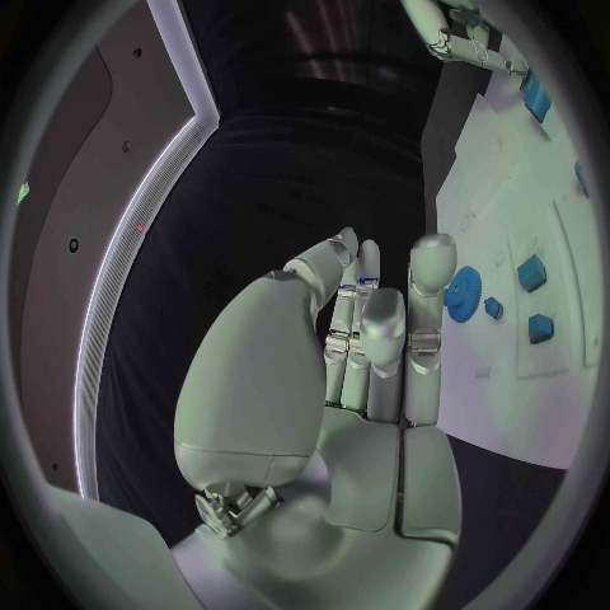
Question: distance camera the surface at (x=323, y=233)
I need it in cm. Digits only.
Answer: 69.2

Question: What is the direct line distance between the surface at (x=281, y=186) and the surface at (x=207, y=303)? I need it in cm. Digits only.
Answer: 59.1

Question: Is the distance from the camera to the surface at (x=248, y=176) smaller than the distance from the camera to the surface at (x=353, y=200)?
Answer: No.

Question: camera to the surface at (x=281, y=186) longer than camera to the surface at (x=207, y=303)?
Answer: Yes.

